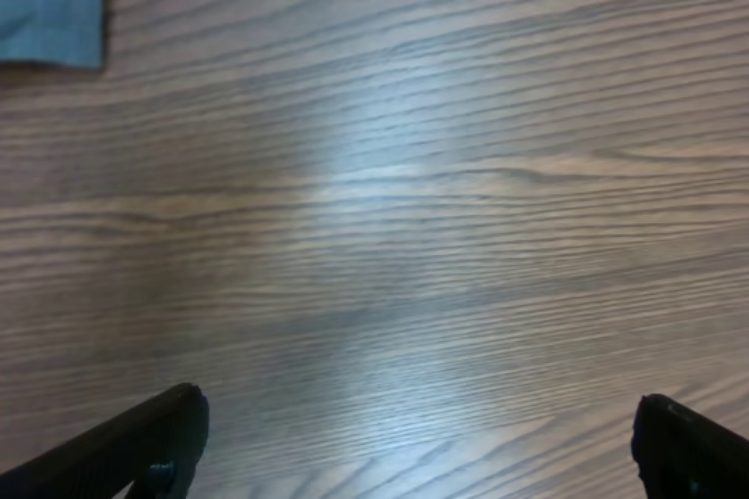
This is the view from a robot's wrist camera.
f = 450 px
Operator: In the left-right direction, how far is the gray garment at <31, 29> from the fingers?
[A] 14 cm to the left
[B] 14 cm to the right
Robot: [A] 14 cm to the left
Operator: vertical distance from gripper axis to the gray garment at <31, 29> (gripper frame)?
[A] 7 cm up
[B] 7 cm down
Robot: [A] 7 cm up
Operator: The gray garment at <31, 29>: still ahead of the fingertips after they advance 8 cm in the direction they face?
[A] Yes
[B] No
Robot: [A] Yes
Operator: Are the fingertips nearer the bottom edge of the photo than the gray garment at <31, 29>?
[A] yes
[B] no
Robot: [A] yes
